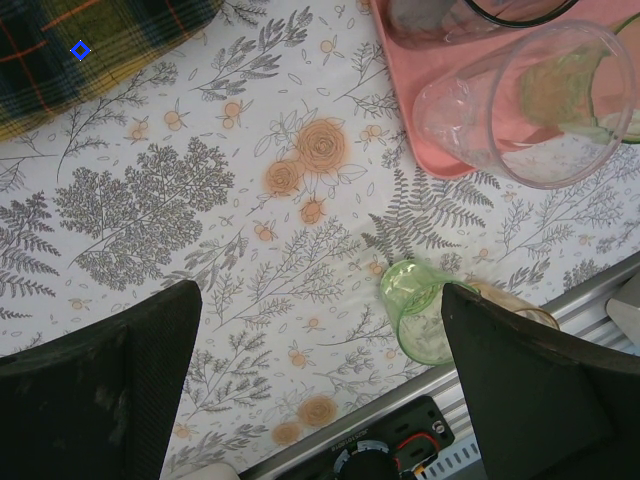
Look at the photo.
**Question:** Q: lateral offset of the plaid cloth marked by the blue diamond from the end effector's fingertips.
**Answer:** 16.3 centimetres to the left, more or less.

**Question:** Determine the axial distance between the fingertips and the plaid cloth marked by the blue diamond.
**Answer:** Looks like 18.3 centimetres.

